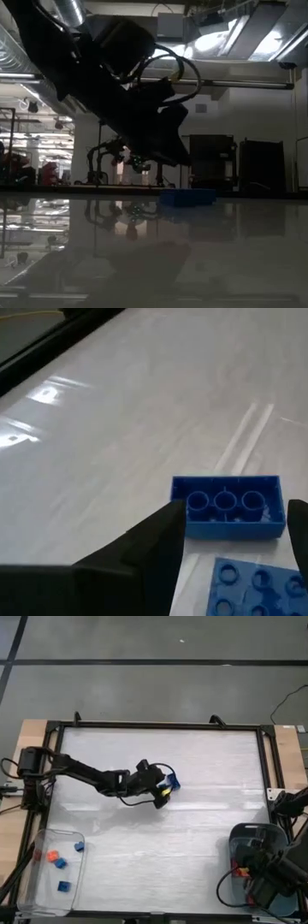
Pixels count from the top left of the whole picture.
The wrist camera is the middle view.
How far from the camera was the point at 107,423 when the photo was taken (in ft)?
0.824

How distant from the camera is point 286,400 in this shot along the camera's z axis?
22.7cm

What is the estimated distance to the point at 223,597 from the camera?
124 millimetres

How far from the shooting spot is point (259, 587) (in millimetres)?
124

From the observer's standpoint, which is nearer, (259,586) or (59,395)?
(259,586)

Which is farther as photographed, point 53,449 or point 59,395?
point 59,395

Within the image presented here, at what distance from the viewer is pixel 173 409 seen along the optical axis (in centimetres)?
24.6

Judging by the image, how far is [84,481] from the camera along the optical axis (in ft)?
0.706

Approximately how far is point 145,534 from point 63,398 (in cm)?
23.8

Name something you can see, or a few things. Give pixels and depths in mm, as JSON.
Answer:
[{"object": "long blue brick", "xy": [228, 506], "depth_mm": 159}]

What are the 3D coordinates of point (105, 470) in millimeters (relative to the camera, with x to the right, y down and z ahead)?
(-35, 6, 218)

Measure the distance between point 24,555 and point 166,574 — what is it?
0.457ft

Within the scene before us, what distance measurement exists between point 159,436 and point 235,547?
0.358 feet

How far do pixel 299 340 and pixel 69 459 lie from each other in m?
0.262

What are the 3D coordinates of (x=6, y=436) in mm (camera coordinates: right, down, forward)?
(-125, -22, 264)

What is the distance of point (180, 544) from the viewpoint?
3.76 inches

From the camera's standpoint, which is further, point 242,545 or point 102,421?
point 102,421

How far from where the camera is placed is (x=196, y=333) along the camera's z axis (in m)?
0.321
